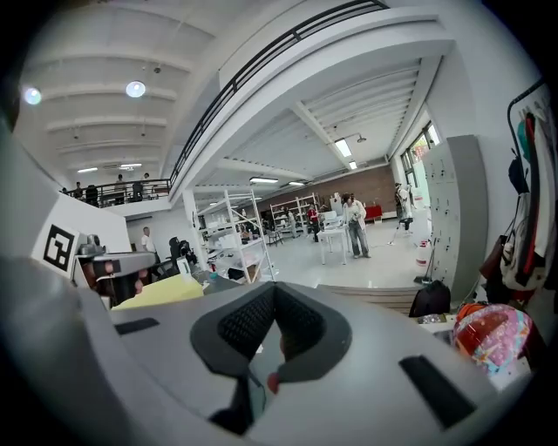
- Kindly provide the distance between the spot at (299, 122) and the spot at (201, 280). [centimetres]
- Roughly 393.1 cm.
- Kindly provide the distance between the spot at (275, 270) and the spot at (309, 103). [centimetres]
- Roughly 349.6 cm.
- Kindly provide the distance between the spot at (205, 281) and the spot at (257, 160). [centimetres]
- Roughly 325.2 cm.
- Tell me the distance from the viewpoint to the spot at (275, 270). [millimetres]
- It's about 3206 mm away.
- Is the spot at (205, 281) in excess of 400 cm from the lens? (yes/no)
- no
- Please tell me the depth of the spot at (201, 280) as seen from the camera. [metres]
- Approximately 2.704 m.
